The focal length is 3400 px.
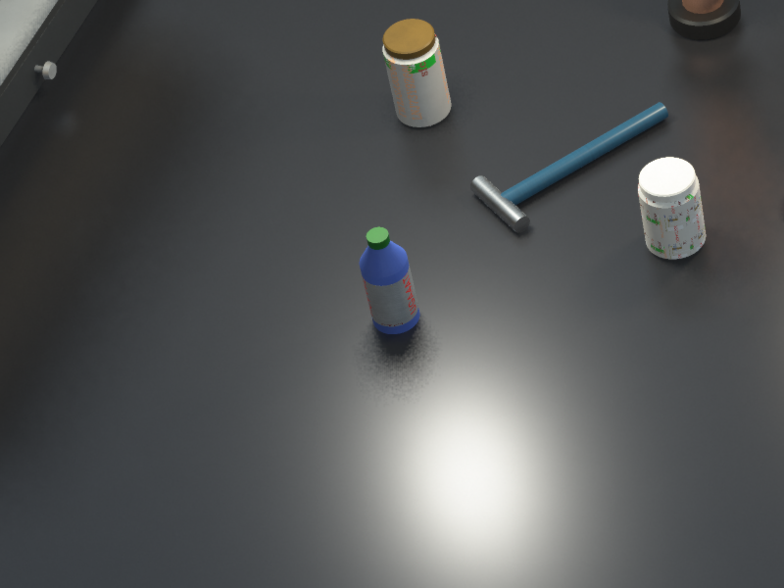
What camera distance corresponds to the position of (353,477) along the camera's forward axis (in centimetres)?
443.7

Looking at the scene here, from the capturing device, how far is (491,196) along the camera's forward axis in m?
4.73

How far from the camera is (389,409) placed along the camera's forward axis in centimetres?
451.2

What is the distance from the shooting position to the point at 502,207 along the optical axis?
185.49 inches

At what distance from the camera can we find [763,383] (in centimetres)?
443.6

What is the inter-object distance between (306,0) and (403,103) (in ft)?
1.16

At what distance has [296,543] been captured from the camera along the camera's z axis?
14.348 ft

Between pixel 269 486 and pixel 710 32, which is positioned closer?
pixel 269 486

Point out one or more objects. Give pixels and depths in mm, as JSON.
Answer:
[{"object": "bottle", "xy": [388, 284], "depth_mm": 4541}, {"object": "hammer", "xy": [561, 169], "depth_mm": 4750}]

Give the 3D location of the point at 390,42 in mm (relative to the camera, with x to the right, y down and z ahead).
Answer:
(-2, -355, 4806)

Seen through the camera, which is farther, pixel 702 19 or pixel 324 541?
pixel 702 19

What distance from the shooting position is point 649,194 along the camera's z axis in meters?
4.54

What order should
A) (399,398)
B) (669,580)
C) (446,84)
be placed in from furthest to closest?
1. (446,84)
2. (399,398)
3. (669,580)

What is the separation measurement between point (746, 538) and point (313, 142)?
100.3 cm

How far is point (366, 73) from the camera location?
4.99 metres

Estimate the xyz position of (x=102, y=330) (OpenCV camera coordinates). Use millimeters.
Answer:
(-401, 51, 4704)

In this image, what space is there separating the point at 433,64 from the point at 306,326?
0.44 meters

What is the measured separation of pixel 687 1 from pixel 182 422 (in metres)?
0.99
